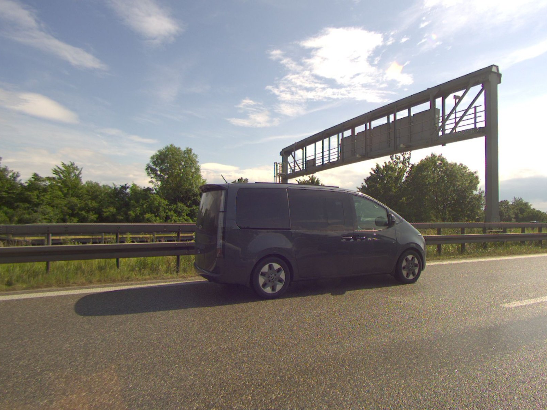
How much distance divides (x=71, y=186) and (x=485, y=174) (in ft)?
136

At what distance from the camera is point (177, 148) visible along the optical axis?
35.3 metres

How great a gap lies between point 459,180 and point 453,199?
19.2ft

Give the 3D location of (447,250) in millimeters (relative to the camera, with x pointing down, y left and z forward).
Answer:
(1658, -6606, 12799)

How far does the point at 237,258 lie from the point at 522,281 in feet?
20.6

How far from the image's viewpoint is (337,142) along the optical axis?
86.5 feet

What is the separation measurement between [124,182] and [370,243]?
3057 centimetres

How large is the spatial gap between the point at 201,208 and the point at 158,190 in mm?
29028

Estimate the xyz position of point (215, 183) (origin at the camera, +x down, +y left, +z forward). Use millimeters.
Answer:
(-340, 943, 5492)

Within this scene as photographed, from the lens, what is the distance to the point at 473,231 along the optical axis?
46.6 feet

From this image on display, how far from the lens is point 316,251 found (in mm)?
6153

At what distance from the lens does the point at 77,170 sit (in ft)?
136

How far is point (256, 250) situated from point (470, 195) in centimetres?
5196

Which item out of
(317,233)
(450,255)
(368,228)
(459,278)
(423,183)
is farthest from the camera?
(423,183)

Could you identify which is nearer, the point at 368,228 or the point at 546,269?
the point at 368,228

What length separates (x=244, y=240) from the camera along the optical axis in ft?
18.2

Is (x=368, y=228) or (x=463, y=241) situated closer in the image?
(x=368, y=228)

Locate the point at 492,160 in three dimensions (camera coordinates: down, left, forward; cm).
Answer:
(-193, -992, 1526)

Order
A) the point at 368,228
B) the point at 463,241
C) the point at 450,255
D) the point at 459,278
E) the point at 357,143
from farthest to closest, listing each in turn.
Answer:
1. the point at 357,143
2. the point at 463,241
3. the point at 450,255
4. the point at 459,278
5. the point at 368,228

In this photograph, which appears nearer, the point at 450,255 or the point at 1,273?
the point at 1,273

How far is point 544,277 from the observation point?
7632 millimetres

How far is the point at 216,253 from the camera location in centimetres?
534

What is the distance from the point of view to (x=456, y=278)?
747 cm
